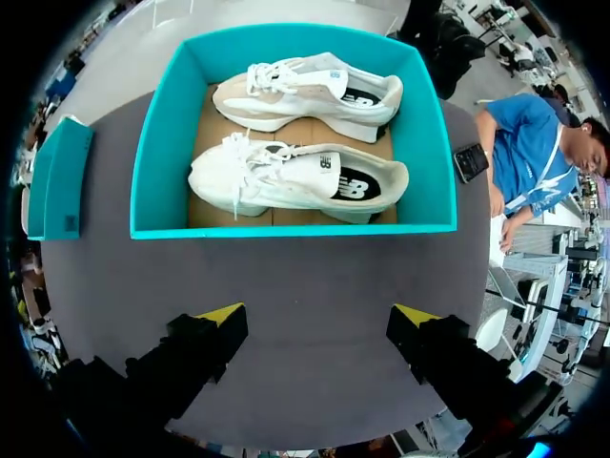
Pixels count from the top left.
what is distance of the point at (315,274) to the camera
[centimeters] 31.5
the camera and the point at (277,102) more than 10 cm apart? Yes.
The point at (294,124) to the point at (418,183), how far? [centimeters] 21.9
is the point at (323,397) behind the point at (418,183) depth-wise Yes.
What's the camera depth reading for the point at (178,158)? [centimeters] 23.2
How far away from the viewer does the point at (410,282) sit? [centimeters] 34.2
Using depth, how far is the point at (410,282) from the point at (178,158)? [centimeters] 44.7
